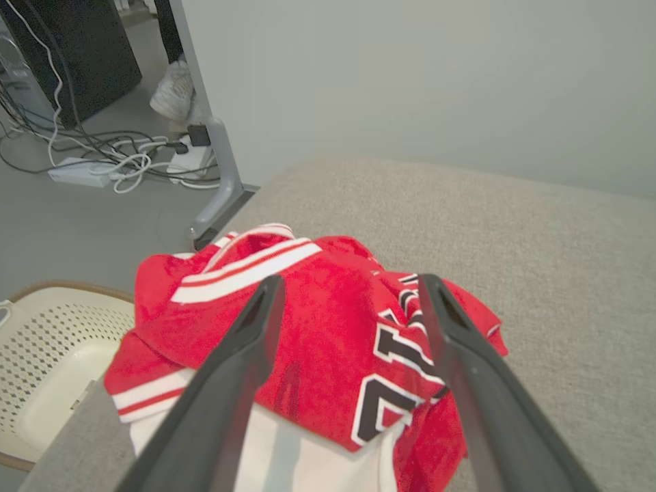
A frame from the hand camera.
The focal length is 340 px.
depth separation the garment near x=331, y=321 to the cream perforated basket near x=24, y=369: 41.1 centimetres
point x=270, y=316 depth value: 8.9 centimetres
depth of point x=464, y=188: 33.0 centimetres
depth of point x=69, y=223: 93.1 centimetres
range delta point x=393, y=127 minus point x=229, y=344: 54.8 centimetres
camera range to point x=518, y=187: 33.1 centimetres
